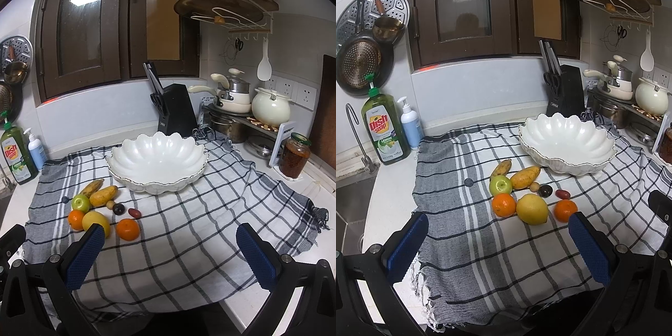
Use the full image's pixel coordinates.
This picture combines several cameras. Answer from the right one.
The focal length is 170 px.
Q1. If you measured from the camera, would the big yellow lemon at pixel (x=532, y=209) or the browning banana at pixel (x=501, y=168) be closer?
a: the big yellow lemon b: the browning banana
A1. a

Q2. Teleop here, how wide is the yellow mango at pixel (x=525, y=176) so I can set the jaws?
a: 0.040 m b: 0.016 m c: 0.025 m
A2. a

